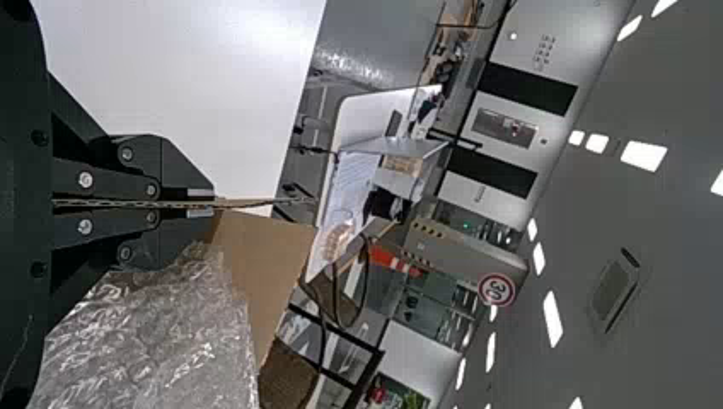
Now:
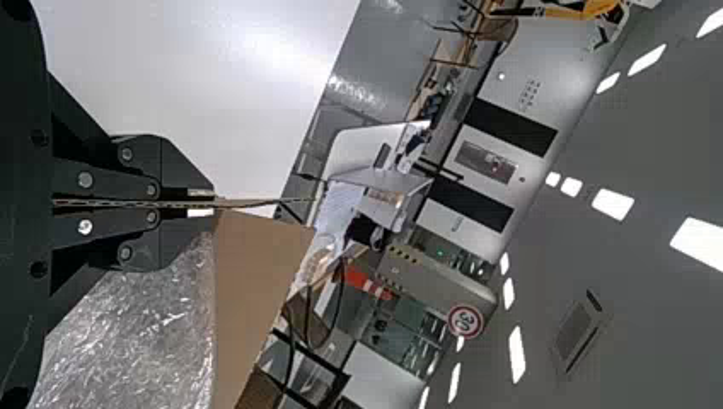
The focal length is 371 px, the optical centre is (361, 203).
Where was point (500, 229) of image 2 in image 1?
[524, 195]
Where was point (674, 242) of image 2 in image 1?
[714, 187]
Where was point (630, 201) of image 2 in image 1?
[662, 151]
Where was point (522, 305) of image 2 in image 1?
[554, 270]
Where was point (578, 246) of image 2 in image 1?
[609, 203]
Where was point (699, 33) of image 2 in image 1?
out of view
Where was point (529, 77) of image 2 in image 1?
[542, 33]
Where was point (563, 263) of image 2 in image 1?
[594, 222]
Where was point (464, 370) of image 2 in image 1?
[500, 339]
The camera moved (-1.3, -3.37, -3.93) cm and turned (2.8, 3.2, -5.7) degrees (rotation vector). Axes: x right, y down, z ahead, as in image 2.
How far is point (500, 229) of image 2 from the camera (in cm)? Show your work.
Same point in image 1: (524, 195)
Lens distortion: small
With the camera's turn undone = (524, 195) rotated by (-2.8, -3.2, 5.7) degrees = (499, 228)
Shift in x = 499 - 500 = -1 px, too small to triangulate
Depth by eye ≈ 1016.7 cm
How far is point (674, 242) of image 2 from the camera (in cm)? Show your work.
Same point in image 1: (714, 187)
Lens distortion: small
With the camera's turn undone = (714, 187) rotated by (-2.8, -3.2, 5.7) degrees = (676, 238)
Shift in y = 238 - 242 = -4 px, too small to triangulate
Depth by eye ≈ 294.4 cm
